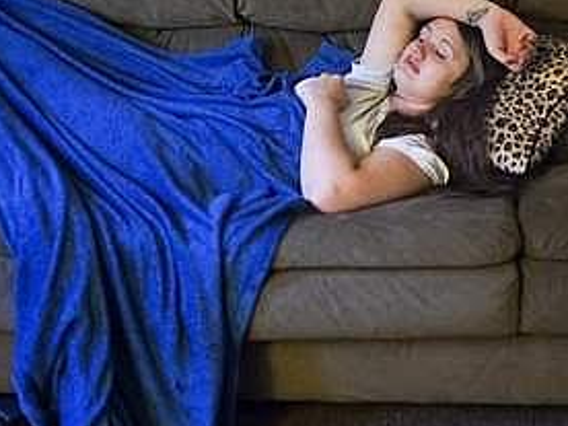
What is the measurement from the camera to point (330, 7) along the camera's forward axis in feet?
7.64

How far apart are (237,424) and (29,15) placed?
39.1 inches

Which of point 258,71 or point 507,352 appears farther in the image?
point 258,71

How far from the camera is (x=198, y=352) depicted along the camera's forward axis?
1.86m

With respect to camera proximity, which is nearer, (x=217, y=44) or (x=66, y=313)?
(x=66, y=313)

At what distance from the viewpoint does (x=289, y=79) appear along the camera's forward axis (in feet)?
7.37

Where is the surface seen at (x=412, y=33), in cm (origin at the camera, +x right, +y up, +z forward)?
(26, 37, 220)

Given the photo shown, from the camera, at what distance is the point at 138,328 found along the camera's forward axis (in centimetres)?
188

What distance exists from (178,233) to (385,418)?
524mm

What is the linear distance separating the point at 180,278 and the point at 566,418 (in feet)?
2.49

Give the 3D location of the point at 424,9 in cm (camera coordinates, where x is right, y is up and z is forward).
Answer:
(29, 42, 220)

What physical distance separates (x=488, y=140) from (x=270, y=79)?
0.51 m

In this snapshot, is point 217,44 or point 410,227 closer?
point 410,227

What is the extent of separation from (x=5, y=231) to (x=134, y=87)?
0.48 m

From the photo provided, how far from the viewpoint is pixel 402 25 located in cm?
219

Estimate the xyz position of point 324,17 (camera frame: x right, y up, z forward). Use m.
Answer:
(0.09, 0.43, 2.34)

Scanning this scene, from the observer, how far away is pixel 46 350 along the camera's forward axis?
187cm

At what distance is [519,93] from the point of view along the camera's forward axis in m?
2.03

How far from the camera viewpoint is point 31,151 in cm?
203

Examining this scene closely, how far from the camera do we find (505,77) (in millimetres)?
2072

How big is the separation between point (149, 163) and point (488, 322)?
0.68m
